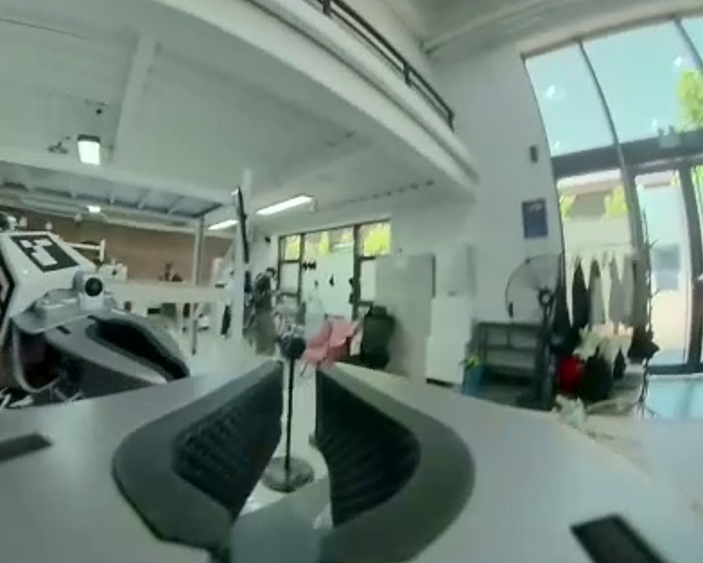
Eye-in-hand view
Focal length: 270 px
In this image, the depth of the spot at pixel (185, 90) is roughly 1.53 m.
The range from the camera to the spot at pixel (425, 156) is 2.39 m.
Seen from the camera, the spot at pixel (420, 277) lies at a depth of 3.91 m.
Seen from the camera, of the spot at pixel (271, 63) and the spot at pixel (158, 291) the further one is the spot at pixel (271, 63).
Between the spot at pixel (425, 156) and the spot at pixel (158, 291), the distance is 2.44 m.
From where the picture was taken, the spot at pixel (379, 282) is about 4.35 m away.
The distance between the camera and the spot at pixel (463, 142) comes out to 3.61 m.
